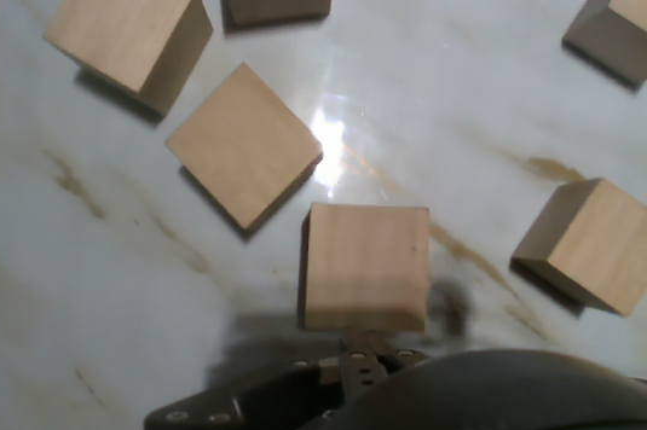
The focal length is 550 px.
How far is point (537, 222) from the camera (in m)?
0.317
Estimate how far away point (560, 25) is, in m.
0.324
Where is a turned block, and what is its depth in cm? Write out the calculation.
Pixel: (365, 290)
Opposite edges: (308, 266), (427, 271)
Size in pixels = √((427 − 308)² + (271 − 266)²) = 119 px
Physical size ≈ 5.8 cm
Distance from the camera = focal length × physical size ÷ size in pixels = 550 × 5.8 ÷ 119 = 26.8 cm
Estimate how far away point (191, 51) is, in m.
0.316
